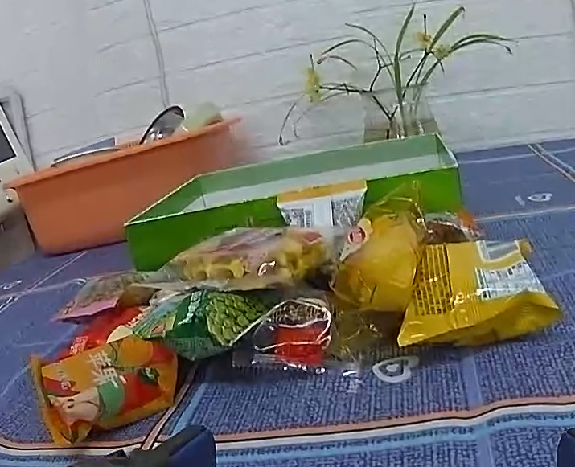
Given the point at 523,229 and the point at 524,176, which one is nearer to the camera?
the point at 523,229

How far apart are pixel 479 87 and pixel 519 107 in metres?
0.068

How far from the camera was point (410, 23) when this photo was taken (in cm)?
84.7

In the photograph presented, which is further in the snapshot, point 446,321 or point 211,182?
point 211,182

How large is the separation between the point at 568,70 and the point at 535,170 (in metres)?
0.262

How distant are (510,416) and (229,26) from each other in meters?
0.807

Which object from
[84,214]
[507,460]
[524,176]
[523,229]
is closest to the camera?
[507,460]

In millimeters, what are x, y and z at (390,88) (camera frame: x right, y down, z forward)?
(135, -200, 794)

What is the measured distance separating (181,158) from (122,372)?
44.1 cm

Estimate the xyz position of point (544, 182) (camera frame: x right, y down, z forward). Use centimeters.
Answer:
(28.0, -6.1, 61.5)

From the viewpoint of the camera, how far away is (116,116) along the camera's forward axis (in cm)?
98.7

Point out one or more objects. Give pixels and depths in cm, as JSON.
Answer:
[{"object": "green packet", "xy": [206, 321], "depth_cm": 32.1}, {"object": "open green box", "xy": [227, 213], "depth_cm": 47.0}, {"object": "plant vase", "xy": [399, 115], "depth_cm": 79.2}, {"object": "orange tub", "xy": [121, 196], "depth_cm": 73.6}, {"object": "orange-red packet", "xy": [106, 389], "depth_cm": 30.4}]

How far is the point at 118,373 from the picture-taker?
1.059ft

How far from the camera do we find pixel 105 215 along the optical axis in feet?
2.470

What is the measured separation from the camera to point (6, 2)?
3.166 feet

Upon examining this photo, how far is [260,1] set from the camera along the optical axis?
2.914 feet

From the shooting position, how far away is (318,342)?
314mm

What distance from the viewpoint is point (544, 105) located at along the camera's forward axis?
2.768ft
